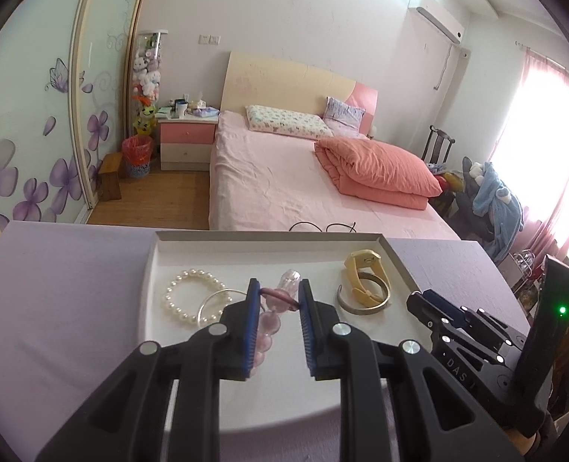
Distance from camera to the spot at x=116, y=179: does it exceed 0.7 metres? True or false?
true

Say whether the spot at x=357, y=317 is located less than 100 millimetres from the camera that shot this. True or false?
false

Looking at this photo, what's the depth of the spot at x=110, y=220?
Close to 115.2 centimetres.

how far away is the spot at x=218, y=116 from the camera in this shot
The camera is 163.7 centimetres from the spot at x=218, y=116.

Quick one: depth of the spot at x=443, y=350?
10.8 centimetres or so.

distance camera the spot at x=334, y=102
It's about 180.9 centimetres away.

